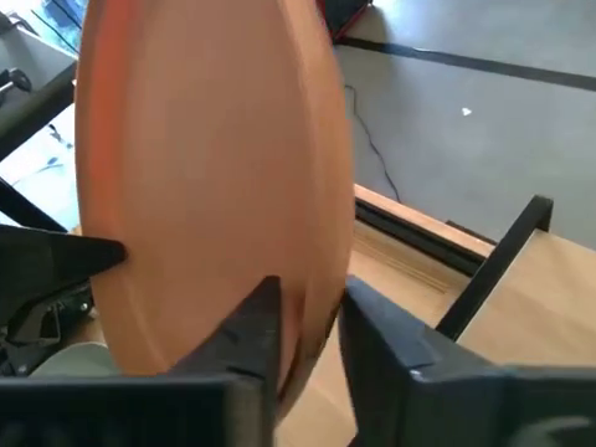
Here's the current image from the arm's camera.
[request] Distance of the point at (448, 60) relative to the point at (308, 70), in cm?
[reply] As the crow flies, the point at (308, 70) to the point at (448, 60) is 215.4 centimetres.
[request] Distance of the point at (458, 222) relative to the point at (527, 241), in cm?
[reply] As the crow flies, the point at (527, 241) to the point at (458, 222) is 123.6 centimetres.
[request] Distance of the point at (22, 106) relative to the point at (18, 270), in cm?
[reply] As the crow flies, the point at (18, 270) to the point at (22, 106) is 66.4 centimetres.
